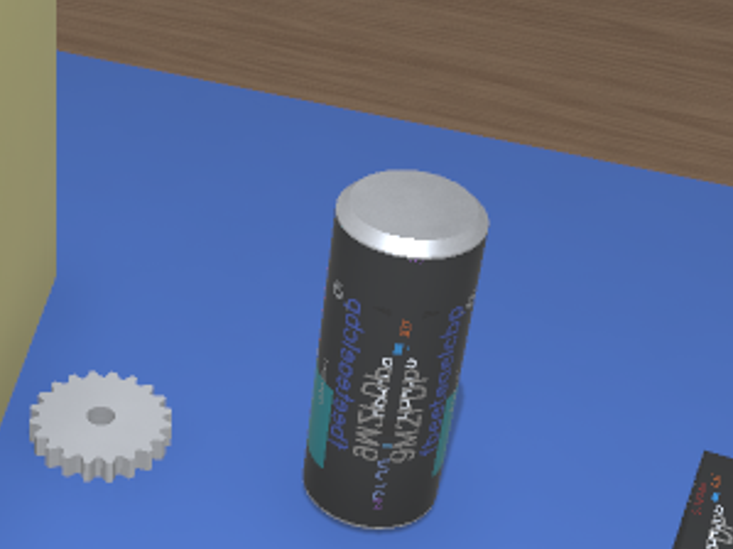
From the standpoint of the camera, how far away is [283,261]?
75.0 cm

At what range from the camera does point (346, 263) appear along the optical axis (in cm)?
54.4

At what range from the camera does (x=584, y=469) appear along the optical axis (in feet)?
2.137

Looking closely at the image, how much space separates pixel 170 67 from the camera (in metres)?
2.275

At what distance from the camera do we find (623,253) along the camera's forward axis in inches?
31.00

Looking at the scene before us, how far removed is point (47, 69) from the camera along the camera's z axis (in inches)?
25.25

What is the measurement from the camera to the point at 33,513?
23.25 inches
